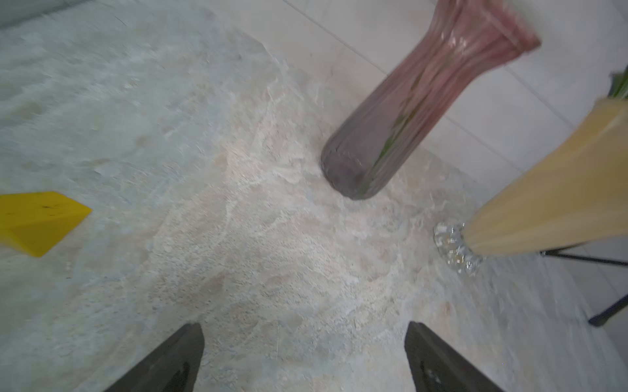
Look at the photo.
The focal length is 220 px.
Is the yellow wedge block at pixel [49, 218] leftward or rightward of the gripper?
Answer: Left
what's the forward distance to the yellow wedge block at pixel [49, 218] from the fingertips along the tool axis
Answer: 5.3 cm
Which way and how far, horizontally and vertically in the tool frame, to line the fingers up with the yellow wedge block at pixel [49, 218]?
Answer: 15.6 cm to the left and 2.1 cm up
